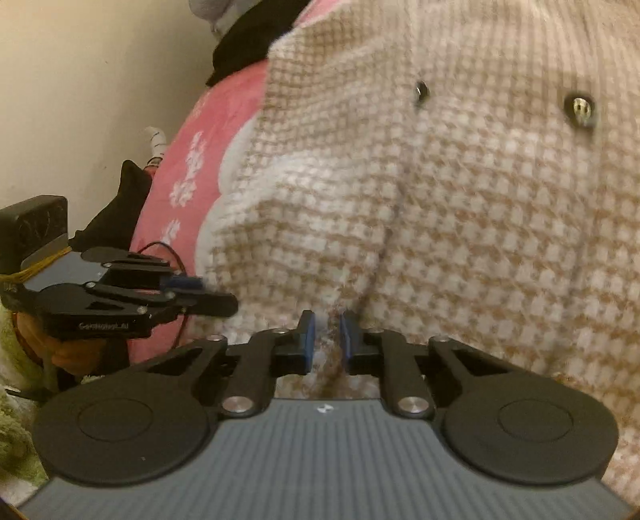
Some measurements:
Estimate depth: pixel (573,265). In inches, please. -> around 4.2 inches
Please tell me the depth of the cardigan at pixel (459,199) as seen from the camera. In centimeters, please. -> around 14.9 centimeters
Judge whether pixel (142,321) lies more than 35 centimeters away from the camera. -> no
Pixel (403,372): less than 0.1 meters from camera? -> yes
